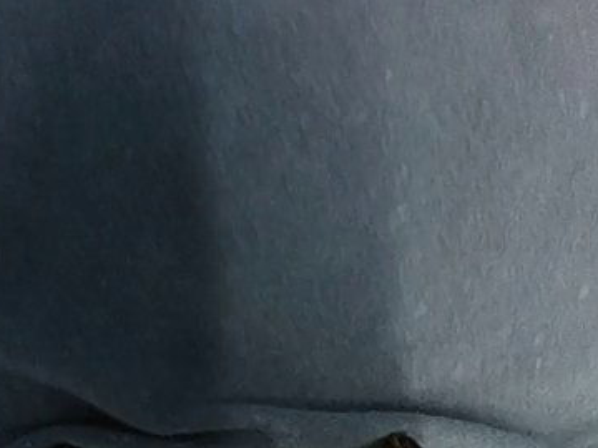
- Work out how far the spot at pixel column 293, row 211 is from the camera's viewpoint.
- Depth: 3.6 in.
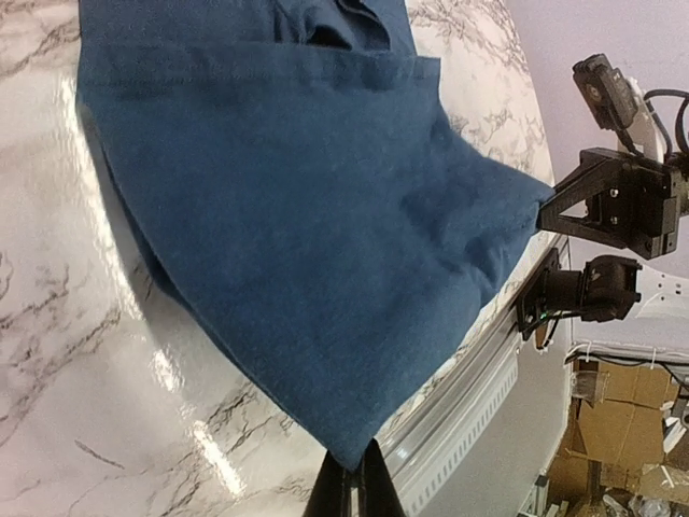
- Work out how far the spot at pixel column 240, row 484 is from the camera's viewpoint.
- Depth: 7.0 in.
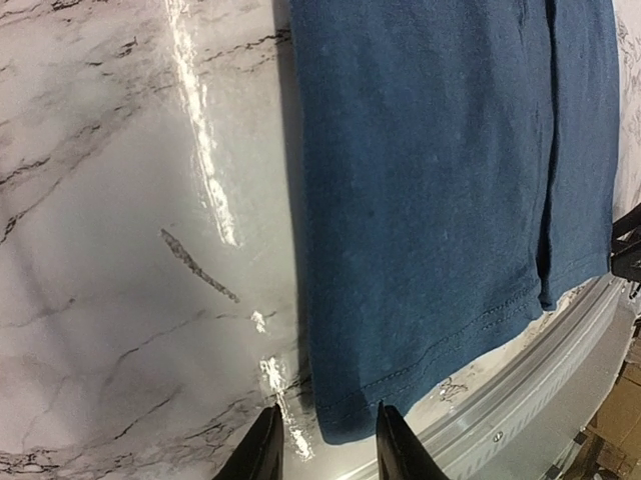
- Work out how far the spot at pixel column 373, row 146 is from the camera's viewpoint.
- Depth: 3.6 in.
